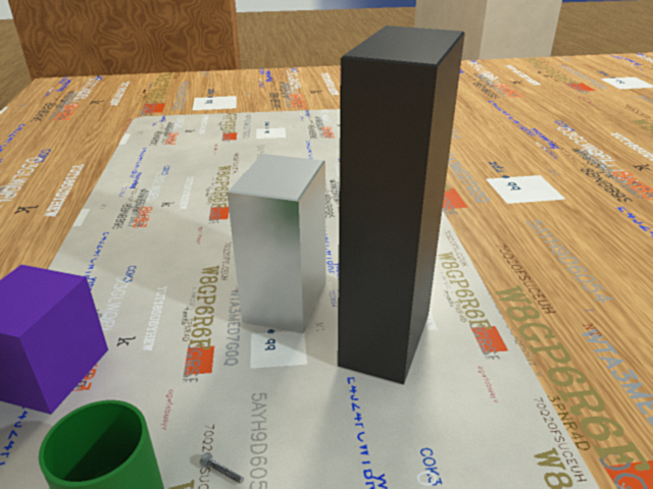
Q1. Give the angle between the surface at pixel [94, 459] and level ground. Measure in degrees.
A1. 90 deg.

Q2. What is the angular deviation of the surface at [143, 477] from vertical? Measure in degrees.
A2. 0 deg.

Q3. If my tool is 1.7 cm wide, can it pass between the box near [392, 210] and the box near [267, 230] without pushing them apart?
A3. Yes.

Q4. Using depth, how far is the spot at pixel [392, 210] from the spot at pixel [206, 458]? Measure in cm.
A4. 12.9 cm.

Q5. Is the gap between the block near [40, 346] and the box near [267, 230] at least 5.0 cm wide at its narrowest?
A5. Yes.

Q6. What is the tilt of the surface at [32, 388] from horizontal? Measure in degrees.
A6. 90 deg.

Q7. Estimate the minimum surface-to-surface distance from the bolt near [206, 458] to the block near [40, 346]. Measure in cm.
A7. 8.0 cm.

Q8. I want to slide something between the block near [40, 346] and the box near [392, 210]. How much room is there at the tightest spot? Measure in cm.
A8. 12.2 cm.

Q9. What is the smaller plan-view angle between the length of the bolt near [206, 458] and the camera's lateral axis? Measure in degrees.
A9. 31 deg.

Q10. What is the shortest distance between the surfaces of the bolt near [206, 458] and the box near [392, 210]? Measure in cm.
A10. 7.5 cm.

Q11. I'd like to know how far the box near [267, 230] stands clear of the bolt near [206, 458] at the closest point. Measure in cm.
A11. 8.4 cm.

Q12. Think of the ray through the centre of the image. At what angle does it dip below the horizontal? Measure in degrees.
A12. 33 deg.

